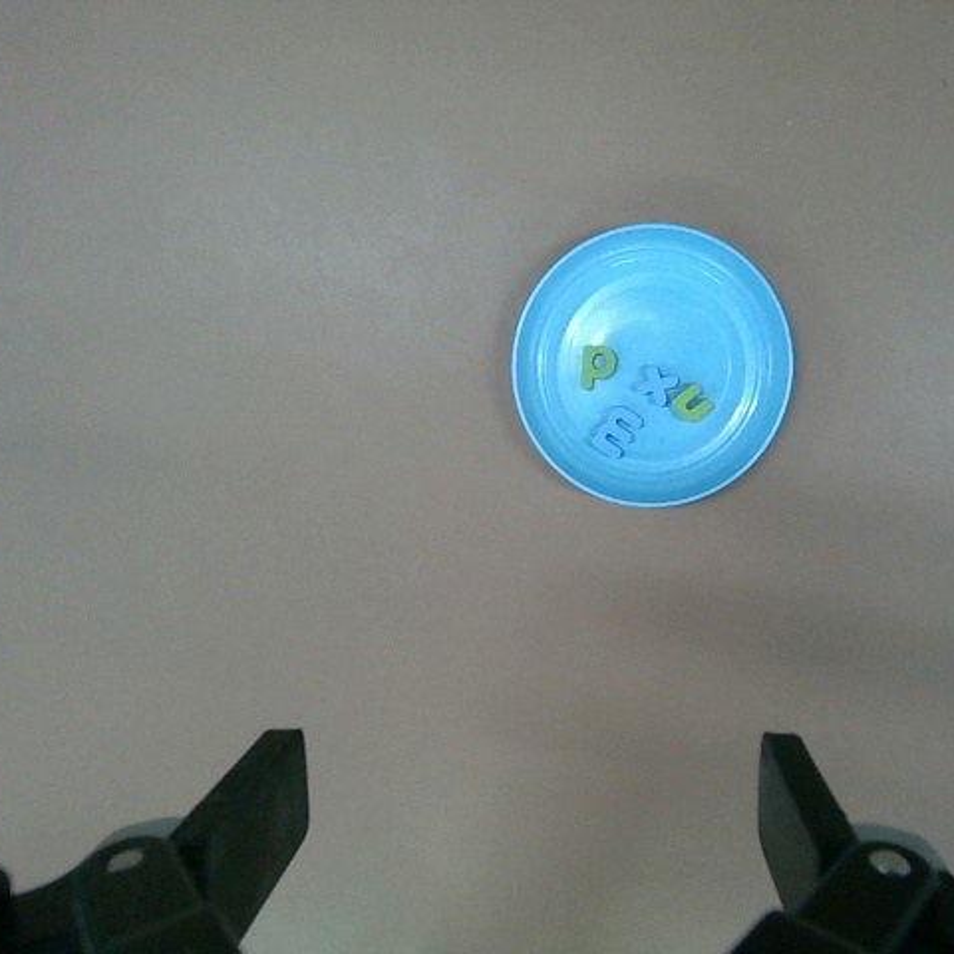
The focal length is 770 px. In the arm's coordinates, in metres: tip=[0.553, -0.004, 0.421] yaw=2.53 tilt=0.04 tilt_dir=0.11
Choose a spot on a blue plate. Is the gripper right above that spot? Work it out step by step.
Blue plate: at (734, 299)
Going straight down, the gripper lands at: (584, 502)
Offset right in the picture ≈ 0.111 m
Offset up in the picture ≈ 0.147 m
Picture right, in the arm's axes = (cos(yaw), sin(yaw)) = (cos(2.53), sin(2.53)) = (-0.819, 0.574)
Picture up, in the arm's axes = (-sin(yaw), cos(yaw)) = (-0.574, -0.819)
Move = offset right × picture right + offset up × picture up = 0.111 × (-0.819, 0.574) + 0.147 × (-0.574, -0.819) = (-0.175, -0.057) m
Goal = tip + move = (0.553, -0.004) + (-0.175, -0.057) = (0.378, -0.061) m
Distance to move = √((-0.175)² + (-0.057)²) = 0.184 m
Lined up (within 0.02 m)? 0.184 ≥ 0.02, so no
